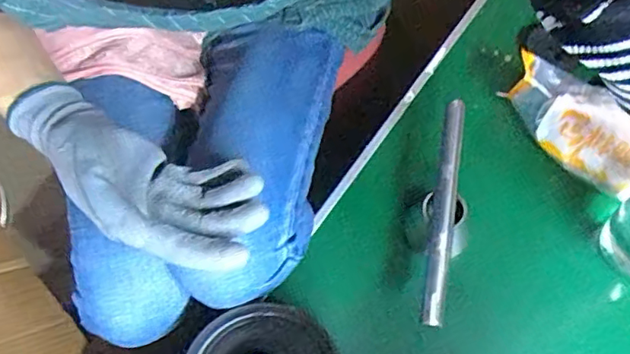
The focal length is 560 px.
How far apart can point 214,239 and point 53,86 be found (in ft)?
0.561

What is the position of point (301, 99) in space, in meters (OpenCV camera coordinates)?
(-0.012, -0.071, 0.509)

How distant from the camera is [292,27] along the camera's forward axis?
53.4 cm

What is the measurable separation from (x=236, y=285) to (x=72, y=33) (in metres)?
0.265

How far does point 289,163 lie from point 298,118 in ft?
0.160

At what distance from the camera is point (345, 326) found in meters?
0.511

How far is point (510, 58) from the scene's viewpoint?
0.602m

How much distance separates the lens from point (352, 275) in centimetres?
53.8

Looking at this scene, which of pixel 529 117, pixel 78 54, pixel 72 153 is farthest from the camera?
pixel 529 117

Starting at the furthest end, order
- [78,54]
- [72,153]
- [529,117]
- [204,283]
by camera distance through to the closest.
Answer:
[529,117] → [78,54] → [204,283] → [72,153]

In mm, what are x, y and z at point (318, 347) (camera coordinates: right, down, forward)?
(3, 135, 440)

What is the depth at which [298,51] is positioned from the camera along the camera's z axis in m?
0.532

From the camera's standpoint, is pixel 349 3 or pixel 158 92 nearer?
pixel 158 92

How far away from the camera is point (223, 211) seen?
389 mm

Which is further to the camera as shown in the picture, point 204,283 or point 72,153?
point 204,283

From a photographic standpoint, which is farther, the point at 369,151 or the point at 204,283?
the point at 369,151

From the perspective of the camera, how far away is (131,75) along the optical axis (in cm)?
51.1

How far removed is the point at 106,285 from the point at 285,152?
0.178m

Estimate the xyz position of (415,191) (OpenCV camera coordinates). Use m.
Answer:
(0.101, 0.014, 0.557)

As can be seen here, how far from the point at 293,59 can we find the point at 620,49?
35.9 cm

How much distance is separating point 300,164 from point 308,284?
5.36 inches

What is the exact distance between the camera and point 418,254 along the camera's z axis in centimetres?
51.0

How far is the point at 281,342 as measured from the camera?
1.452 feet
